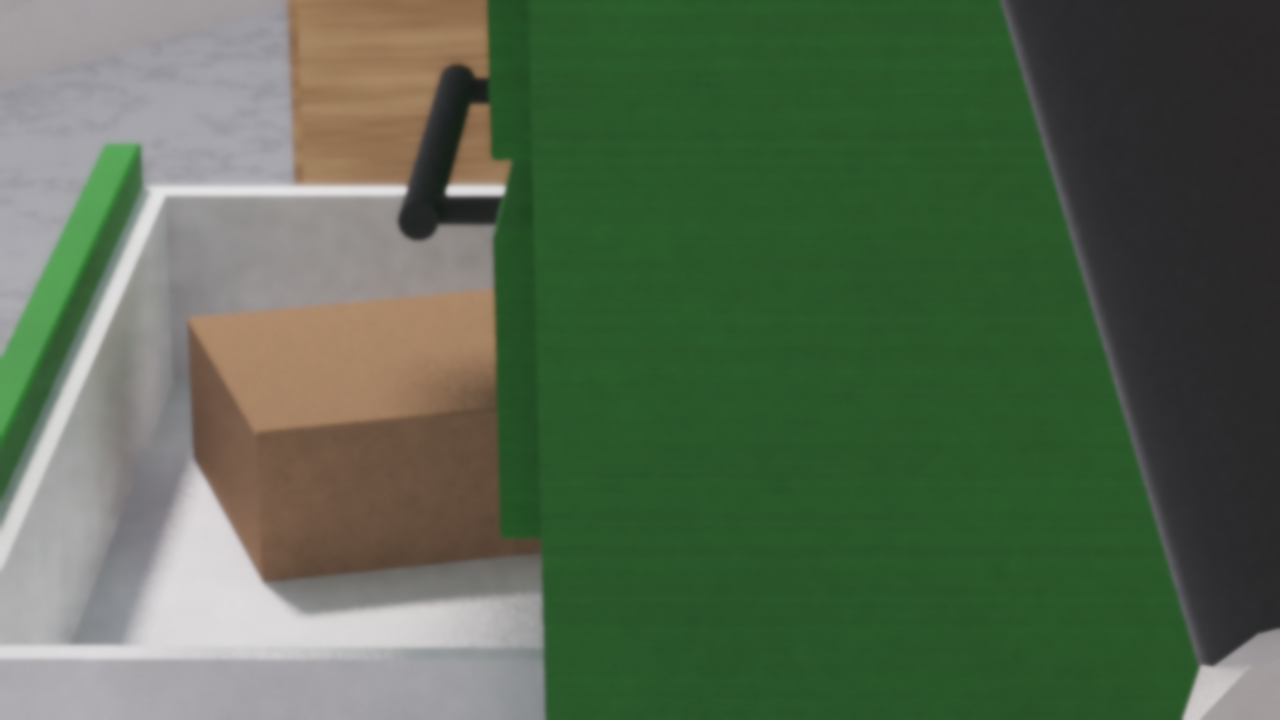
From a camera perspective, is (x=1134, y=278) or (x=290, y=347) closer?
(x=1134, y=278)

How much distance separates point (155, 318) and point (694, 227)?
1.464 ft

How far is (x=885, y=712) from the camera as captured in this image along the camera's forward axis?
1.319m

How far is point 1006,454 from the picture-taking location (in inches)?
51.04

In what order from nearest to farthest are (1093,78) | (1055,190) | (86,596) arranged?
(1093,78) < (1055,190) < (86,596)

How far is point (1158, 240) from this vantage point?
0.980 metres

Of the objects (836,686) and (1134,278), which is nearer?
(1134,278)

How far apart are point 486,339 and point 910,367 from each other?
1.165ft

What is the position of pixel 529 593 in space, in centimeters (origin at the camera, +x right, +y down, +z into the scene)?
(-3.1, 6.6, 155.8)

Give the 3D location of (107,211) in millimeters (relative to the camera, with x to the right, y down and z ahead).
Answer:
(-160, -45, 1656)

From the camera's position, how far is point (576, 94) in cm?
127.3

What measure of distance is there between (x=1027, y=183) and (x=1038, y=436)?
0.062 m

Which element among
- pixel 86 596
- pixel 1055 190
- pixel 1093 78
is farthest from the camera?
pixel 86 596

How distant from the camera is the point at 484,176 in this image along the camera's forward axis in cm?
356.9

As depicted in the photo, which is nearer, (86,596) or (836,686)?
(836,686)

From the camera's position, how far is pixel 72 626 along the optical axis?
1529 millimetres

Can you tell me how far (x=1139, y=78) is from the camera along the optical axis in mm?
969

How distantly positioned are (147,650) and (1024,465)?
8.82 inches

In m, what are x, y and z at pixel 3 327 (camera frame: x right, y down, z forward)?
(-0.530, -0.027, 4.587)

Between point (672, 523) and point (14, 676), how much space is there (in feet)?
0.565

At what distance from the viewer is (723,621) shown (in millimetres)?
1313

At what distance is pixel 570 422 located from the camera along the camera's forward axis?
1.299 m

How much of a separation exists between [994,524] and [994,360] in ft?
0.134
